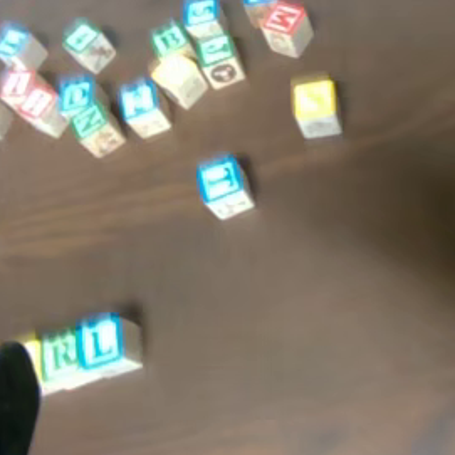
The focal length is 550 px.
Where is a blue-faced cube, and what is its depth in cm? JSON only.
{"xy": [220, 175], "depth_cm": 39.7}
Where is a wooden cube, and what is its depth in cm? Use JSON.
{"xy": [287, 26], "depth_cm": 44.6}
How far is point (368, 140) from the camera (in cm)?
41.6
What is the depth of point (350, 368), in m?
0.35
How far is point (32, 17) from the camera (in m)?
0.58
